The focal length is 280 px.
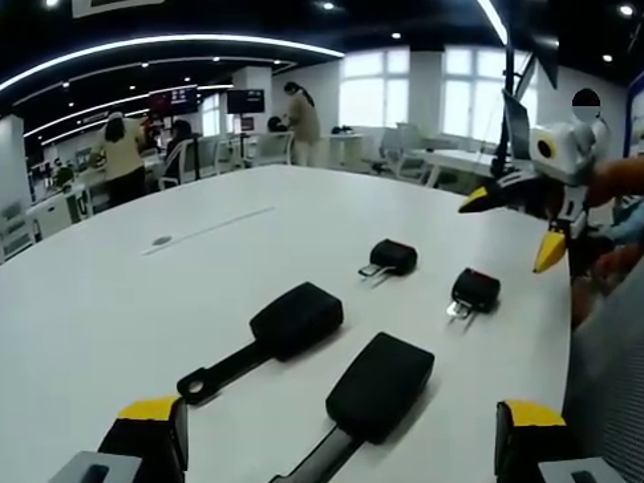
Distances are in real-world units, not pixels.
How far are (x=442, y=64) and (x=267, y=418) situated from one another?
15.801ft

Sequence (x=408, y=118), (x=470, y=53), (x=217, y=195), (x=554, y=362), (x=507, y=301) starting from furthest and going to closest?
(x=408, y=118) → (x=470, y=53) → (x=217, y=195) → (x=507, y=301) → (x=554, y=362)

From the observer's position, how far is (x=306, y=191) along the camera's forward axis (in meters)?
0.720

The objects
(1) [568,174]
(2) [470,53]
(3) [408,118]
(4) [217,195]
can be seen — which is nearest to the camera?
(1) [568,174]

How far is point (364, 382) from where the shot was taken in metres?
0.167

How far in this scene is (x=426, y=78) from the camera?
374.7cm

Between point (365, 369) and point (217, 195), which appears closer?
point (365, 369)

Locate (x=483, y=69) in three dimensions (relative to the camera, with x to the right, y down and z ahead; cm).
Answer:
(232.0, -262.7, 308.6)

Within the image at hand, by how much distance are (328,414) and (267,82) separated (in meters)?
6.620

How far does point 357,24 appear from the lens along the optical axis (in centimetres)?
348.0

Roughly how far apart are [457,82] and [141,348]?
15.283 feet

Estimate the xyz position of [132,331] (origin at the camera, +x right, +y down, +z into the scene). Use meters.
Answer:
(-0.213, 0.093, 0.248)

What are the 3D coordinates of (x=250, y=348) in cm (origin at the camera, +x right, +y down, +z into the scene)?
(-6.2, 9.0, 22.1)

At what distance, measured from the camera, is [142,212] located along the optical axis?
0.660m

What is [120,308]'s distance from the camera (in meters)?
0.283

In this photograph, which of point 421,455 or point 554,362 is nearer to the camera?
point 421,455

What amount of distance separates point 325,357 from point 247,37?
205.16 inches

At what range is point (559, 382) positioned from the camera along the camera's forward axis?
0.525ft

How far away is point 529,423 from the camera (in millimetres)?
59

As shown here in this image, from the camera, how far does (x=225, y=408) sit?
17.6cm

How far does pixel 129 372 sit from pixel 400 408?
237mm

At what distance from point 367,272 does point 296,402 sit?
0.190 metres

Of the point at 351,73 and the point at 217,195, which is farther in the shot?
the point at 351,73
